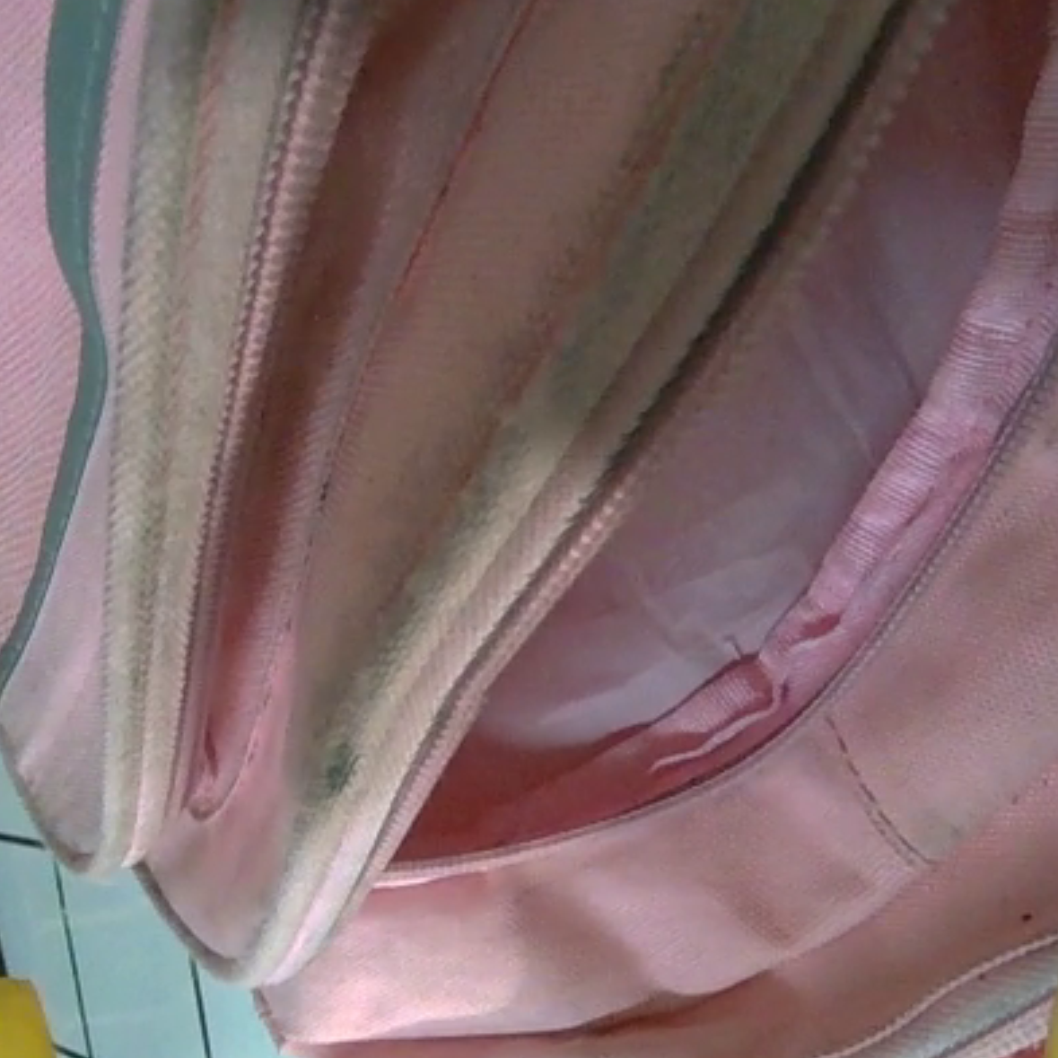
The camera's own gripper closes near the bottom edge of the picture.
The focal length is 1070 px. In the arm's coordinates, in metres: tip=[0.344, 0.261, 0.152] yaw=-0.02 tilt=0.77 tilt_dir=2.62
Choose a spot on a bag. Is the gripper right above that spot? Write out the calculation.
Bag: pixel (660, 523)
Where the gripper would land: (865, 838)
Error right in the image ≈ -0.033 m
Error up in the image ≈ 0.042 m
Image right, in the arm's axes = (cos(yaw), sin(yaw)) = (cos(-0.02), sin(-0.02)) = (1.000, -0.020)
Image up, in the arm's axes = (-sin(yaw), cos(yaw)) = (0.020, 1.000)
Move = error right × image right + error up × image up = -0.033 × (1.000, -0.020) + 0.042 × (0.020, 1.000) = (-0.032, 0.043) m
Goal = tip + move = (0.344, 0.261) + (-0.032, 0.043) = (0.312, 0.304) m
Length of the move = √((-0.032)² + 0.043²) = 0.054 m
Lined up (within 0.02 m)? 0.054 ≥ 0.02, so no
